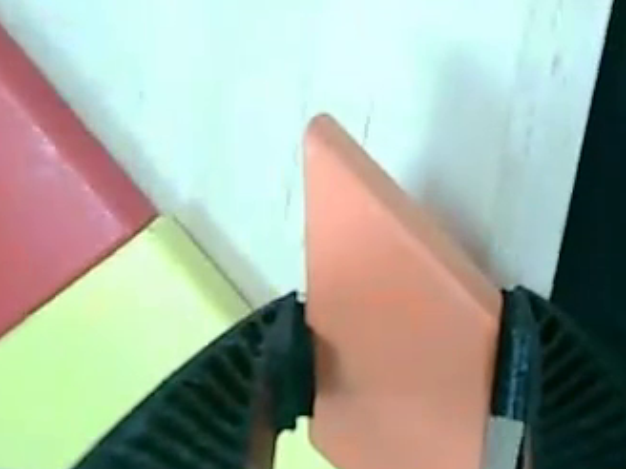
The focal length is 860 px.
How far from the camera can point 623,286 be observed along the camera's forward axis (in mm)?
129

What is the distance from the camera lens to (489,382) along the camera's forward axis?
0.112 m

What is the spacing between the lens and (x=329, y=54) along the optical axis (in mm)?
124

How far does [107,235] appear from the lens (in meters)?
0.135

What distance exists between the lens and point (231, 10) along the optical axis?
0.124 metres

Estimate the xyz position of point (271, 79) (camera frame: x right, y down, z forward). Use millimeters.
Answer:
(-6, -23, 127)

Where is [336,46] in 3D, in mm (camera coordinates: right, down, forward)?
(3, -27, 124)

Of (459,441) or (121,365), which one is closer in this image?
(459,441)

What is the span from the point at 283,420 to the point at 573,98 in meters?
0.058

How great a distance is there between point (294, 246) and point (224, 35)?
3.4 cm

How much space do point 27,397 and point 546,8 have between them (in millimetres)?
102

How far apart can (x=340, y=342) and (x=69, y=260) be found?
45 millimetres

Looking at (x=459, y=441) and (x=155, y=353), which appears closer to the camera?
(x=459, y=441)

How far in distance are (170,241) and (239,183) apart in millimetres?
14

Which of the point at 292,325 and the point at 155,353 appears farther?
the point at 155,353

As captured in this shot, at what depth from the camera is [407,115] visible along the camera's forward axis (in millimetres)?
125

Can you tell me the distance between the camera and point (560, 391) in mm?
101

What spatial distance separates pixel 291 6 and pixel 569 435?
0.069 metres

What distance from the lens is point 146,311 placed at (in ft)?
0.455

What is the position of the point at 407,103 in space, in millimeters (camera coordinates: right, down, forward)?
(14, -19, 125)

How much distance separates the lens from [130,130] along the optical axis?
134 millimetres
